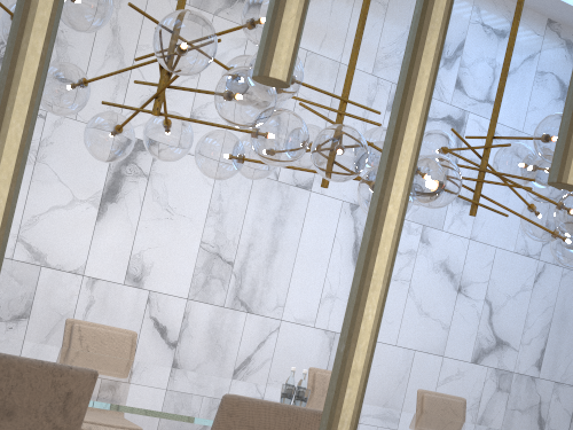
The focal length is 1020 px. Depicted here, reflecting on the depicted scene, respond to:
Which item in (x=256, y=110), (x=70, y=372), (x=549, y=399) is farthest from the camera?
(x=549, y=399)

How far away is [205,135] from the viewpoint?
566 cm

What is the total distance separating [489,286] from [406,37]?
9.03 ft

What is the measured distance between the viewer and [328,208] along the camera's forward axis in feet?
32.0

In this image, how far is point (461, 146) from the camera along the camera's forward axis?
10530mm

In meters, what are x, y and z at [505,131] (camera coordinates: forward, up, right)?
(10.82, 0.87, 2.30)

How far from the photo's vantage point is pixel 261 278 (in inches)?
371

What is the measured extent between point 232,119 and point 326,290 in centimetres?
537

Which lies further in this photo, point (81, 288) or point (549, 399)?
point (549, 399)

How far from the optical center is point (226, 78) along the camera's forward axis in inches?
179

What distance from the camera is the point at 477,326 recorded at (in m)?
10.7

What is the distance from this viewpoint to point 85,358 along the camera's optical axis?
220 inches

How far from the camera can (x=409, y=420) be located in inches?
257

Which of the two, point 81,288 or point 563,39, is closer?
point 81,288

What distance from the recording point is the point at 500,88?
6178mm

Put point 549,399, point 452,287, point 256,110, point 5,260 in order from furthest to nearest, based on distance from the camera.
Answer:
point 549,399
point 452,287
point 5,260
point 256,110

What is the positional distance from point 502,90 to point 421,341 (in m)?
4.66

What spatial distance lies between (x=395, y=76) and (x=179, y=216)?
268 cm

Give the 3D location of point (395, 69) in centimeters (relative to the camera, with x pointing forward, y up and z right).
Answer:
(1009, 141, 107)

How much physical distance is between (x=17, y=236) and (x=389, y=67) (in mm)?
4001

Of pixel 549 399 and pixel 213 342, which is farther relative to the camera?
pixel 549 399

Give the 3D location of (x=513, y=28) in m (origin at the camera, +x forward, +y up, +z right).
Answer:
(6.21, 1.11, 1.36)

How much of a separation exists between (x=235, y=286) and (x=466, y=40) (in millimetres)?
3551
